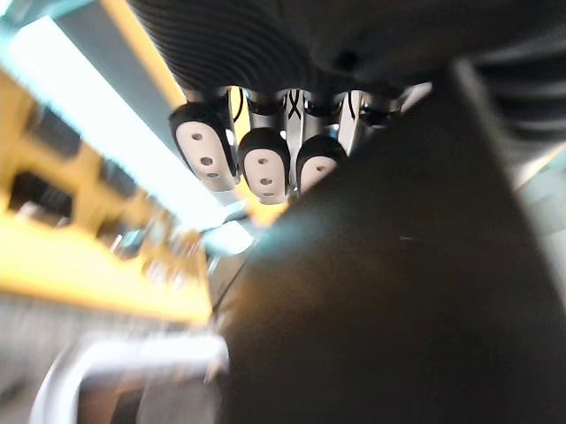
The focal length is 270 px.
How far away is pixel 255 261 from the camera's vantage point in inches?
3.16

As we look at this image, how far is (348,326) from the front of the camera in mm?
63

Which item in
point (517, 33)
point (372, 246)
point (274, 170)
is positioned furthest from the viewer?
point (274, 170)

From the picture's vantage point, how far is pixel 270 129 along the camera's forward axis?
10.7cm

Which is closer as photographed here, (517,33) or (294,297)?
(517,33)

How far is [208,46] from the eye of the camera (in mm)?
62

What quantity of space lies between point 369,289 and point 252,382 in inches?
1.44

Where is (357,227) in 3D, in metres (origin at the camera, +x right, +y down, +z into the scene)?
(0.017, 0.002, 0.068)

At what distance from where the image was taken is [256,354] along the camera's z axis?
0.225 feet

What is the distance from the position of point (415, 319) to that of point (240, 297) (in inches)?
1.77

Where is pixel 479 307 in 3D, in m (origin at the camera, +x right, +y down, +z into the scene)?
(0.037, 0.017, 0.053)

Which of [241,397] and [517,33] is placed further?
[241,397]

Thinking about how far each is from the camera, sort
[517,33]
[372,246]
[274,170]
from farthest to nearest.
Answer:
1. [274,170]
2. [372,246]
3. [517,33]

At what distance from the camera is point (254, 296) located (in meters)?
0.075

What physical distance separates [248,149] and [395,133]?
6.1 centimetres

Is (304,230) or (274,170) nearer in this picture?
(304,230)

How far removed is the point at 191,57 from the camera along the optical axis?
0.065 m

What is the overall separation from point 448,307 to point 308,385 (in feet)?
0.116

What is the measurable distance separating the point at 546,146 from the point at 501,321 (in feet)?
0.149

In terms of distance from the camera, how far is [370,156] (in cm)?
6.8

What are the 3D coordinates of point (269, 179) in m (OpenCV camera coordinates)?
(-0.011, -0.018, 0.118)

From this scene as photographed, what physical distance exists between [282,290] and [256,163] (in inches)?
2.30

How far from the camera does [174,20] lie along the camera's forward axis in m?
0.057
